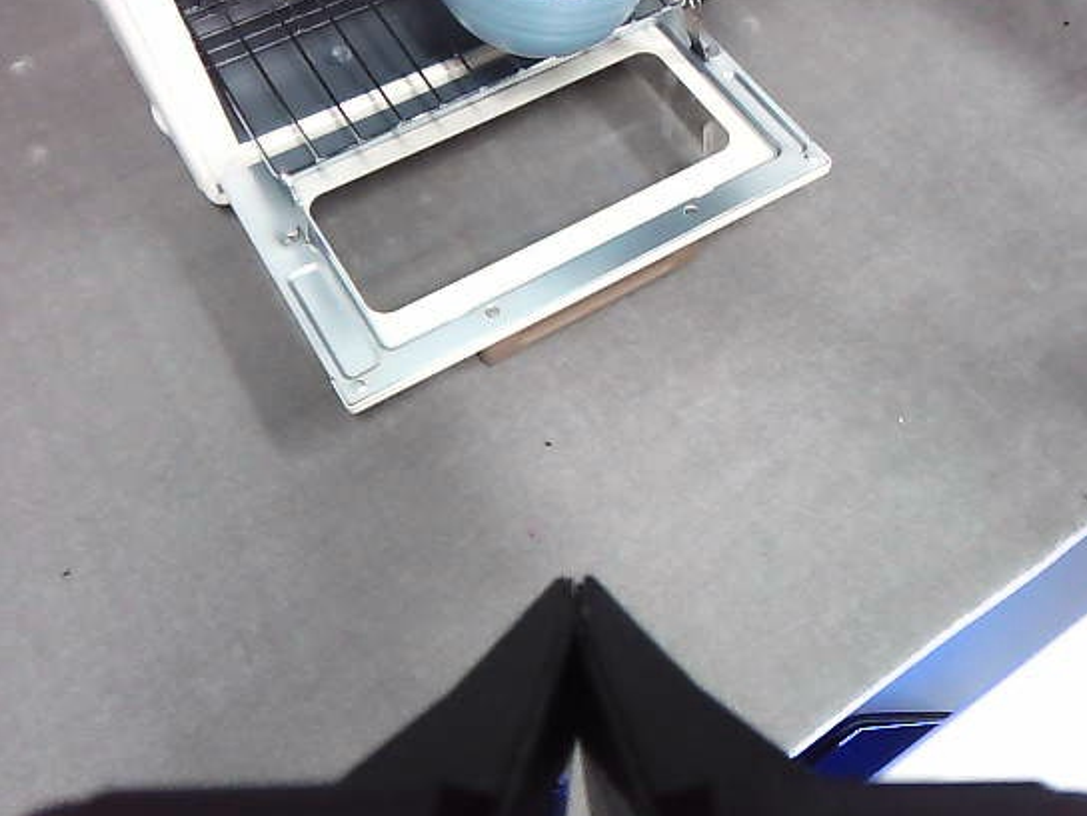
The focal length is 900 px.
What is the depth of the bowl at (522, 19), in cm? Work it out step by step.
True size ≈ 10.0 cm
Opposite edges: (442, 0), (640, 0)
Apparent size = 640 - 442 = 198 px
Depth = focal length * true size / apparent size = 900 * 10.0 / 198 = 45.5 cm
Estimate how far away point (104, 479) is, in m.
0.458
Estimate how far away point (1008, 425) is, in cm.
47.3
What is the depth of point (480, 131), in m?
0.559
